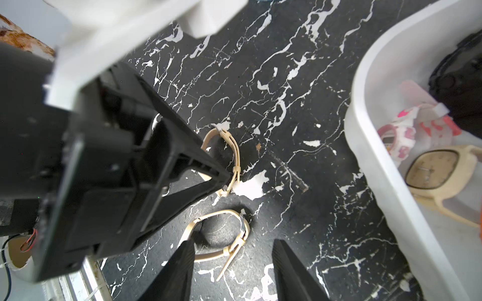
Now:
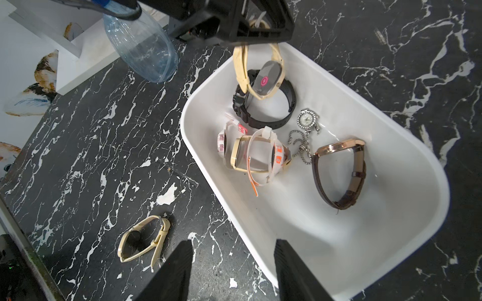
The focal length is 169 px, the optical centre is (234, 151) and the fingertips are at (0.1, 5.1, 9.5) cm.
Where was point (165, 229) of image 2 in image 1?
[245, 237]
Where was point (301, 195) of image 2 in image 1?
out of view
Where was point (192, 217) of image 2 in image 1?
[289, 233]
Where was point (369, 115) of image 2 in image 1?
out of view
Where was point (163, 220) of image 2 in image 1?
[245, 223]
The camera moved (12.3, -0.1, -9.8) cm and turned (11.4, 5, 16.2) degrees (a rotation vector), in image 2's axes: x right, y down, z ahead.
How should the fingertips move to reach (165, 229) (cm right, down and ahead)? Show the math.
Same point in image 1: (245, 237)
Lens distortion: small
Corrected for the turn = (245, 237) rotated by (-11.4, -5, -16.2) degrees = (262, 278)
Parallax in x = 262 − 165 = 97 px
Pixels from centre = 262 − 234 = 28 px
Depth = (focal length × move right − pixels from centre × move ahead) ÷ parallax = (169 × 12.3 − 28 × (-9.8)) ÷ 97 = (2078.7 − (-274.4)) ÷ 97 = 2353.1 ÷ 97 = 24.3 cm
Right of the camera ≈ -9.9 cm
Down from the camera ≈ 10.4 cm
Offset = (right, down, depth) − fingertips = (-9.9, 10.4, 24.3) − (0.1, 5.1, 9.5) = (-10.0, 5.3, 14.8) cm
Would closing now pinch that exact spot? no
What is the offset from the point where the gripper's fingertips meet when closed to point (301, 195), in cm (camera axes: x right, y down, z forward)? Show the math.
Same point in image 1: out of view, so can't triangulate
Estimated depth ≈ 21.1 cm
Right of the camera ≈ 8.3 cm
Down from the camera ≈ 5.1 cm
Offset = (right, down, depth) − fingertips = (8.3, 5.1, 21.1) − (0.1, 5.1, 9.5) = (8.2, 0.0, 11.6) cm
Would closing now pinch that exact spot? no
